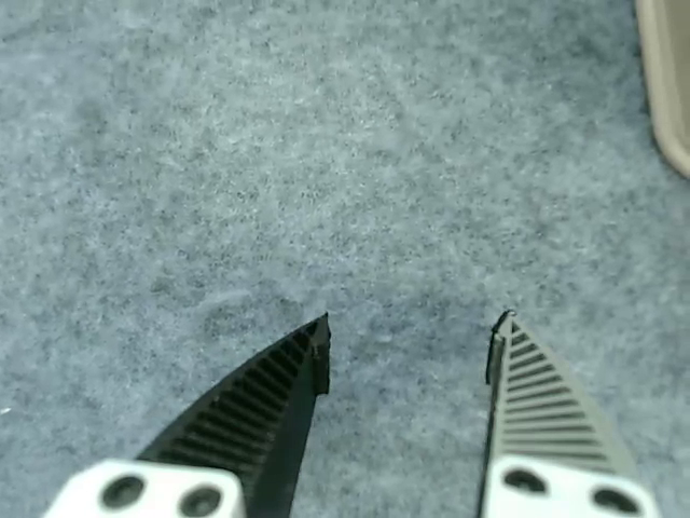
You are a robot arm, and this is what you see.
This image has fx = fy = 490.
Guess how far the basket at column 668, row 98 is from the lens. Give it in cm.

12

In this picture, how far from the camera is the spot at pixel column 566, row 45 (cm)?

13

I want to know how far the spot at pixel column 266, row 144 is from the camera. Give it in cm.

14

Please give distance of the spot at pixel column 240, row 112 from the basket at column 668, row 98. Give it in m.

0.12

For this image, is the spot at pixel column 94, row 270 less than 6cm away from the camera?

no

